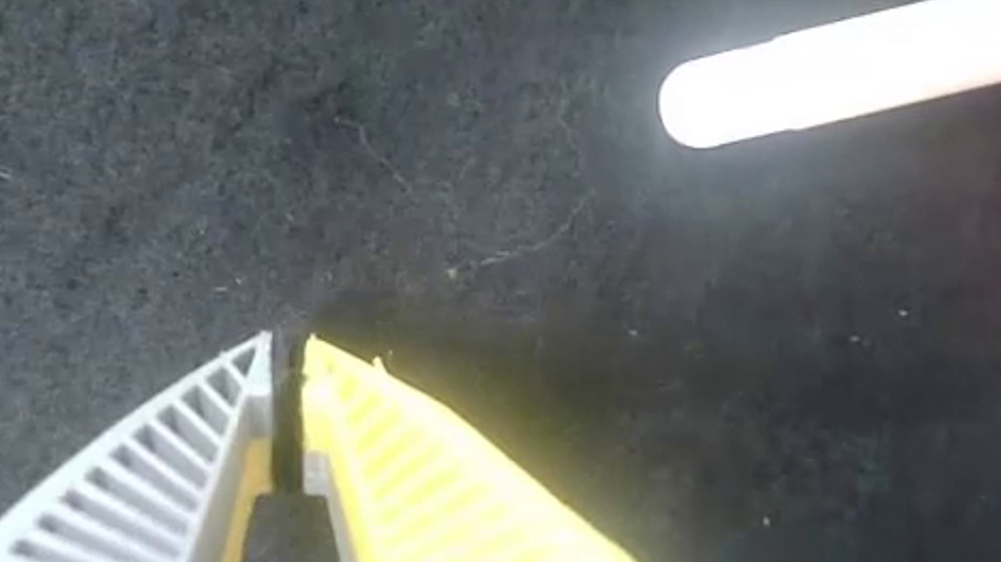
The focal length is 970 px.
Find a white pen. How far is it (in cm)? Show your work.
Position in the image: (882, 61)
Edges: (870, 13), (894, 109)
Apparent size = sqrt((894 - 870)^2 + (109 - 13)^2) = 99 px
Real size: about 1.4 cm
Distance from the camera = focal length * real size / apparent size = 970 * 1.4 / 99 = 13.7 cm
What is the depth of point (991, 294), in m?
0.138
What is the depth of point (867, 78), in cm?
14.0
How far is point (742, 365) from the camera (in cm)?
14.1
